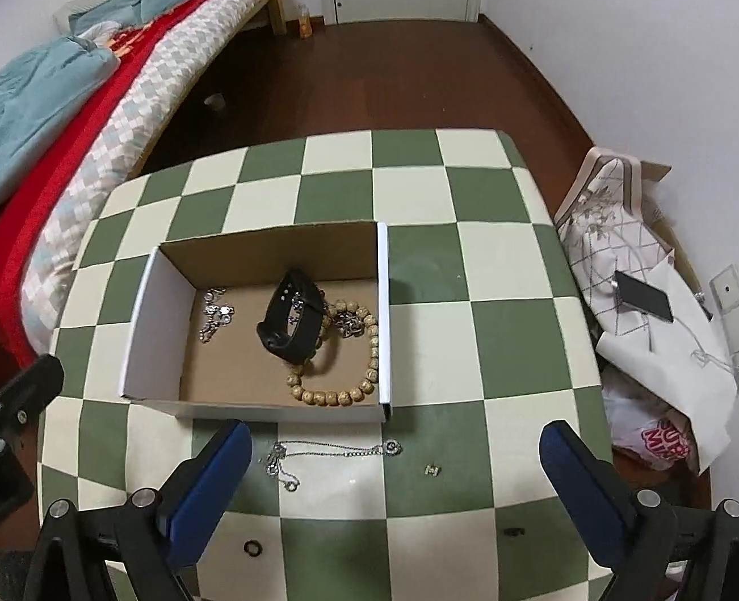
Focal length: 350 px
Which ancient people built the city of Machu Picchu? Machu Picchu was built by the Inca in the 15th century.
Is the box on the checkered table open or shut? Open
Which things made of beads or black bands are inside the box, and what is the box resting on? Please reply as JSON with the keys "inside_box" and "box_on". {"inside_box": ["beaded bracelet", "black wristband"], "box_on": "checkered table"}
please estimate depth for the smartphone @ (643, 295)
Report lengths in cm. 50.8 cm
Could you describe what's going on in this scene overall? A table with a green and cream checkered surface stands in a room with a dark reddish-brown floor, with a bed to the left and bags against the wall to the right. Jewelry and other small items are spread between a box and the tabletop. Dark gripper fingers with blue pads reach in from the bottom of the view.
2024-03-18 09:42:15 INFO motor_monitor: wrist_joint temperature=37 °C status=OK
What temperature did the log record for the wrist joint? 37 °C
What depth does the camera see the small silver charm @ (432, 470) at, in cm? 21.6 cm
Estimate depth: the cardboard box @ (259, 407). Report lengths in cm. 17.8 cm
